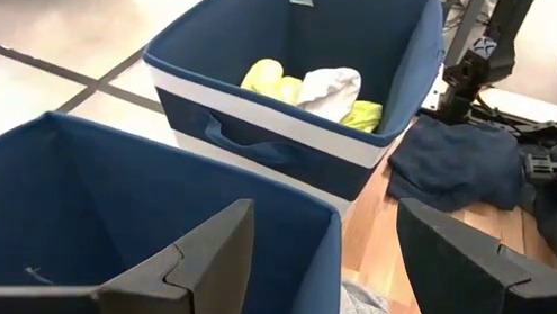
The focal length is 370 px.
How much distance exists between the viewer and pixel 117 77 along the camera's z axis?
7.287 feet

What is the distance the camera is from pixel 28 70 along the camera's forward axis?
221.7cm

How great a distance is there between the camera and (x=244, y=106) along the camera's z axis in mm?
351

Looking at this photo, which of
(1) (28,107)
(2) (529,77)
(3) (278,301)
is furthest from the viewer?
(2) (529,77)

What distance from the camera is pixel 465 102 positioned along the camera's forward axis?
2.232 ft

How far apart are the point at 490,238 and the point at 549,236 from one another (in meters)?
0.582

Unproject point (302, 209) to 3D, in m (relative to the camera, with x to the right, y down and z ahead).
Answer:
(0.018, 0.039, 0.268)

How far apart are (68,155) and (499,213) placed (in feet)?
1.980

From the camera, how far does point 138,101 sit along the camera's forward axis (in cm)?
207.5

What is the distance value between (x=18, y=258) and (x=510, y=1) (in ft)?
2.330

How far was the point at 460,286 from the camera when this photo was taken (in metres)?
0.071

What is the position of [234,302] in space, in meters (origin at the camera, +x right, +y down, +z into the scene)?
(-0.010, 0.034, 0.087)

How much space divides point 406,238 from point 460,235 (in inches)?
0.85

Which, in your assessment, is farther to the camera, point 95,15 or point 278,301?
point 95,15

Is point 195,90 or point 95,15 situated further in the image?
point 95,15

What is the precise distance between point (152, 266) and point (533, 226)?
2.153 feet

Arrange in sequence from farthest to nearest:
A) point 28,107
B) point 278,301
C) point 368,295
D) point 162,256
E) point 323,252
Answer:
point 28,107
point 368,295
point 278,301
point 323,252
point 162,256

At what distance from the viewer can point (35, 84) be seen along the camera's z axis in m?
2.131

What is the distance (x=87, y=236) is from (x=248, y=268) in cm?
34.9

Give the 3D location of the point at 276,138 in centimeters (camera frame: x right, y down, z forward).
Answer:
(-0.2, -1.8, 36.5)

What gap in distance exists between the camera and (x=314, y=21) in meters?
0.655

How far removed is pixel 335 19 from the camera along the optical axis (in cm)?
63.6

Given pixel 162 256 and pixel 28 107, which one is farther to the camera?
pixel 28 107
